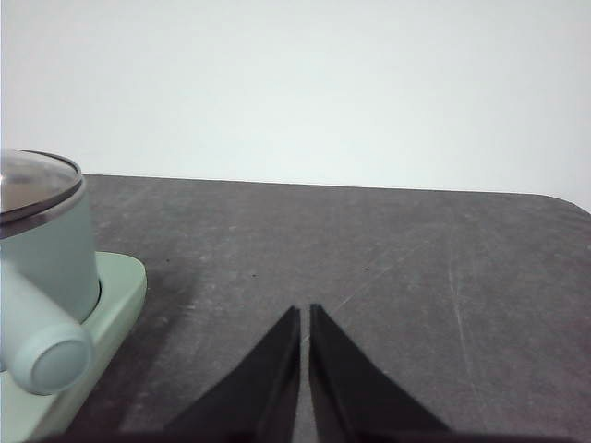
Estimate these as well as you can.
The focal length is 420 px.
Q1. Tell me the distance from the camera to the spot at pixel 570,367.
A1. 342 mm

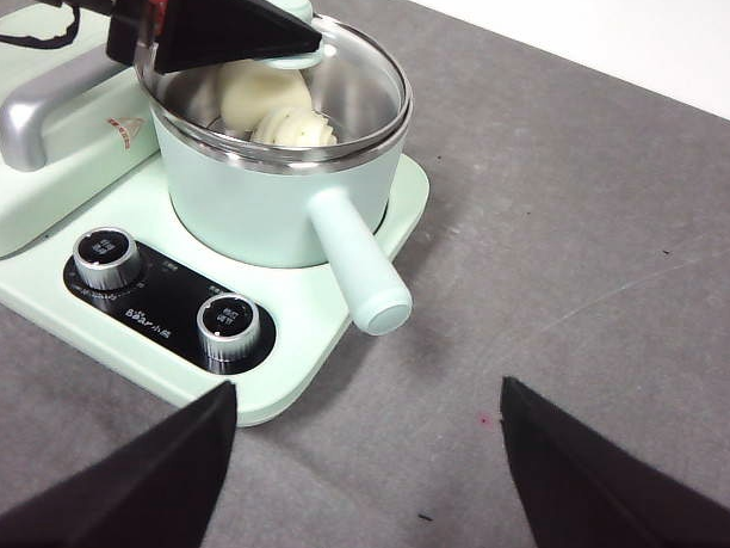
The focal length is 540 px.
Q2. Tell me the distance from the camera to the spot at pixel 629,492.
A2. 76 mm

